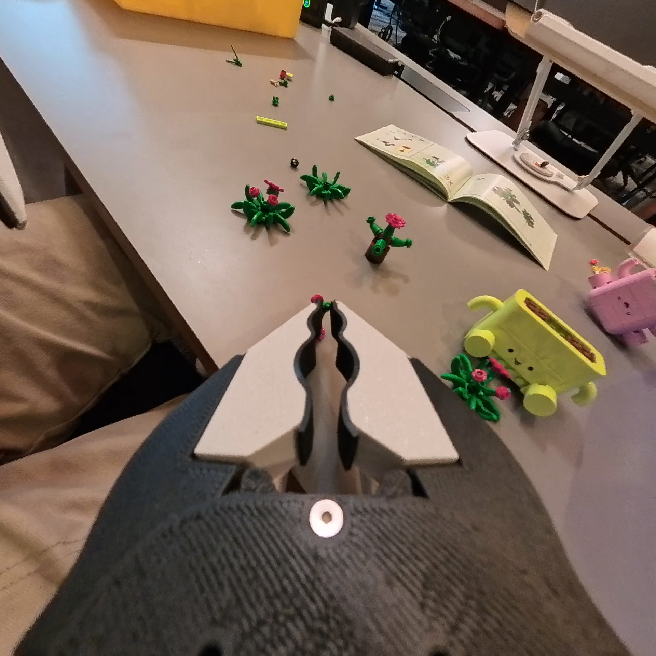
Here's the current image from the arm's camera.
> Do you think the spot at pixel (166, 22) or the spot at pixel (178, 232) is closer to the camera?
the spot at pixel (178, 232)
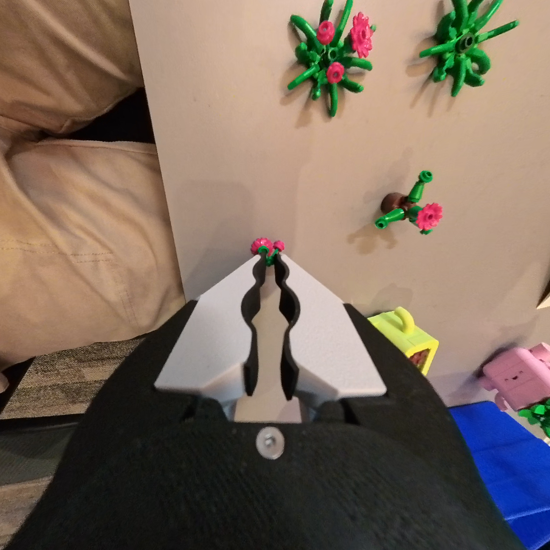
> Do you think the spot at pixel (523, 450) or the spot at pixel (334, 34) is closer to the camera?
the spot at pixel (334, 34)
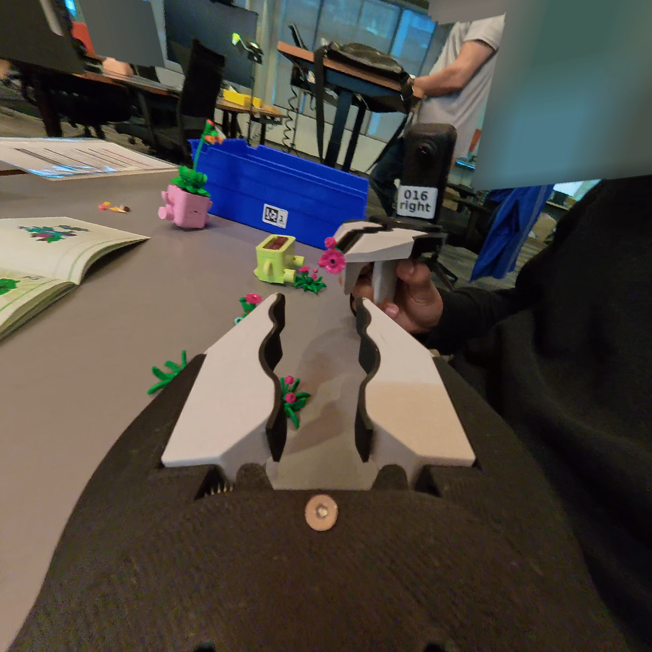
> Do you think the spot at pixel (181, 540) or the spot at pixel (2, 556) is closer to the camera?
the spot at pixel (181, 540)
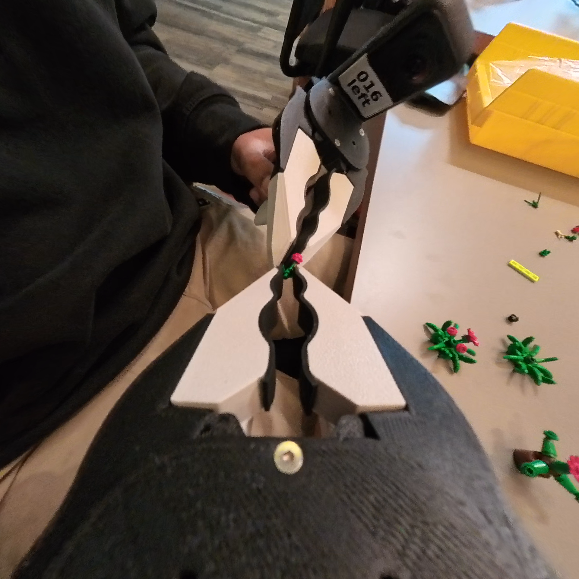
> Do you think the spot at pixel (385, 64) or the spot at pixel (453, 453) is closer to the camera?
the spot at pixel (453, 453)
